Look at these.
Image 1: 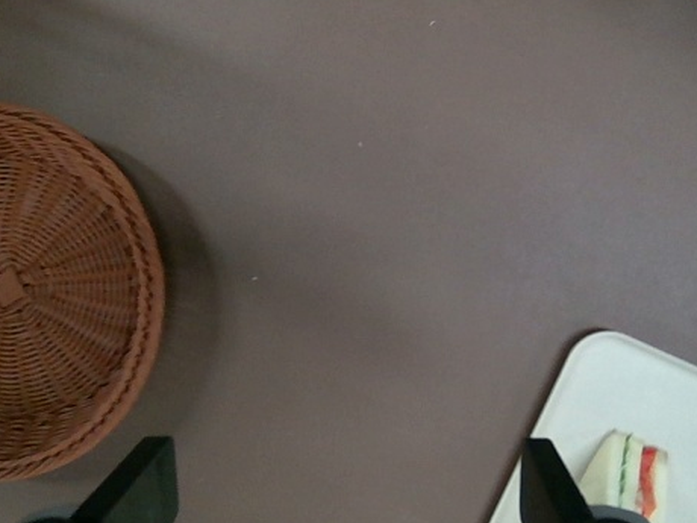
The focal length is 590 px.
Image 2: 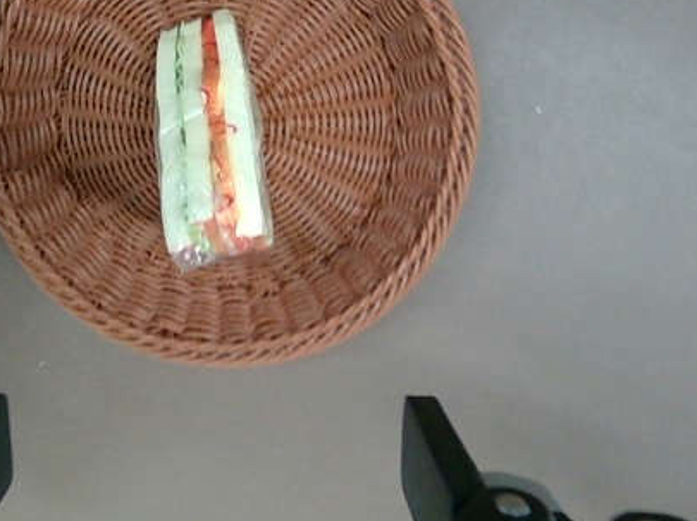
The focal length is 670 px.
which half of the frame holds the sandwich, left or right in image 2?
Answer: left
